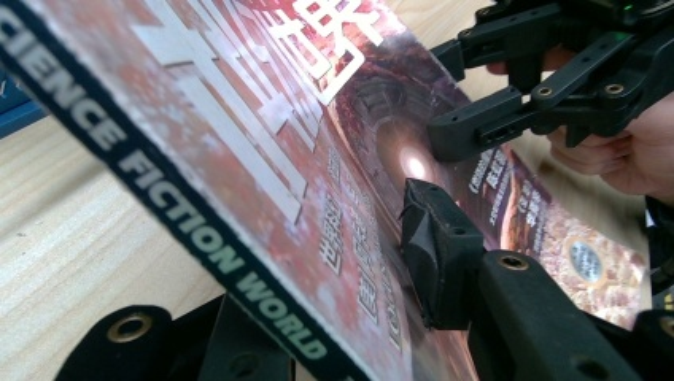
Estimate the camera's range to the spot at (563, 142). Tell me briefly.
Answer:
20.4 cm.
nearer the camera? the spot at (457, 156) or the spot at (649, 188)
Tell me briefly.
Answer:
The spot at (457, 156) is closer to the camera.
Checking: how far is the spot at (479, 118) from my camera right now? Tell me briefly.
Answer:
Around 14.9 cm.
Find the distance between the spot at (549, 189) and the camera. Tell me briefly.
Answer:
The spot at (549, 189) sits about 24.3 cm away.
depth of the spot at (654, 40)
Tell me briefly.
Answer:
Around 13.8 cm.
